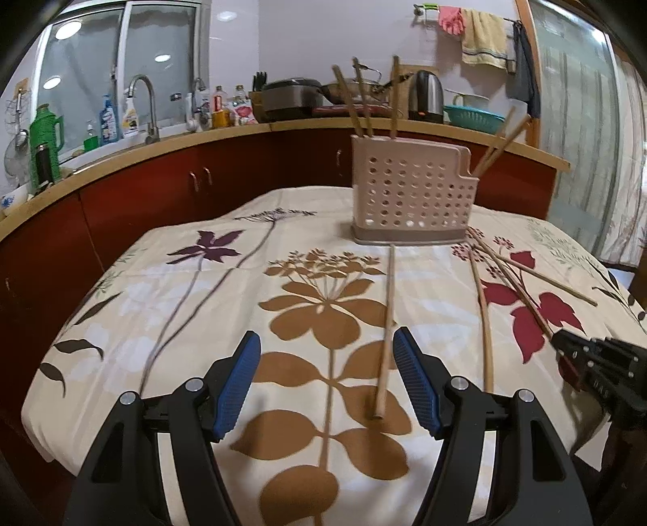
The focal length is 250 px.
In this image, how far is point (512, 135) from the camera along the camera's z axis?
22.9 cm

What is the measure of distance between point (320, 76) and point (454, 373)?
161.1 cm

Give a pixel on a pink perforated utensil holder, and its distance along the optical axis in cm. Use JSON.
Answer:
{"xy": [411, 194], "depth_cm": 30.1}

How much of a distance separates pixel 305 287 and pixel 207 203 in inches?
26.14

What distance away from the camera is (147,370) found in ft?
0.544

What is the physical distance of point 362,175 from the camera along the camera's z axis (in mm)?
292

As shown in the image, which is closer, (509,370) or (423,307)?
(509,370)

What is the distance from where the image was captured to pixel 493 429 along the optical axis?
6.0cm

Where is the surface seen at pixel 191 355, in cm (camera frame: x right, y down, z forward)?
(-11.7, 7.3, 18.5)

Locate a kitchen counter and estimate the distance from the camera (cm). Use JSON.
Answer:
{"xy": [170, 142], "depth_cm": 54.7}

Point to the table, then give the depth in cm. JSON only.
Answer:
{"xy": [182, 291], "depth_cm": 26.0}

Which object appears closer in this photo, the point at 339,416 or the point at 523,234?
the point at 339,416

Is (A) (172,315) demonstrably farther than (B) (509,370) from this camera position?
Yes

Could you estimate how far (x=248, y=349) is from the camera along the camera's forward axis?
0.340 feet

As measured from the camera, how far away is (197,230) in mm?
414

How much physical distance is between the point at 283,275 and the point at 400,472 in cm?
23.1

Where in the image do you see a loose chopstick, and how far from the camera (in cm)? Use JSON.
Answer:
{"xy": [388, 325], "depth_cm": 21.1}

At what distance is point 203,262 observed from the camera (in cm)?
31.2

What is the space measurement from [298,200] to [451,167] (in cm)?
37.2

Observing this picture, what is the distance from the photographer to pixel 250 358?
10.4 cm

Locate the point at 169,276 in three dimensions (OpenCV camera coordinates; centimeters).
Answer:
(-20.9, 0.7, 28.6)
